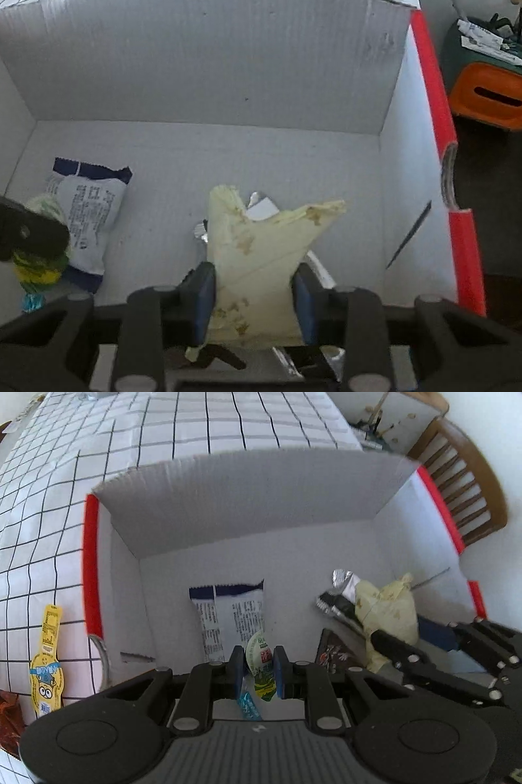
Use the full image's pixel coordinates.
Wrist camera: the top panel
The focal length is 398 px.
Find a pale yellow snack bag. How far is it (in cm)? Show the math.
Location: (259, 259)
Opposite edges: (259, 348), (276, 210)
Span in the image = √((276 - 259)² + (348 - 210)²) = 139 px
True span ≈ 5.1 cm
Distance = focal length · true span / span in the image = 398 · 5.1 / 139 = 14.6 cm
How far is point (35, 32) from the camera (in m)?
0.222
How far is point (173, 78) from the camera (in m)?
0.252
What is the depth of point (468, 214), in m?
0.123
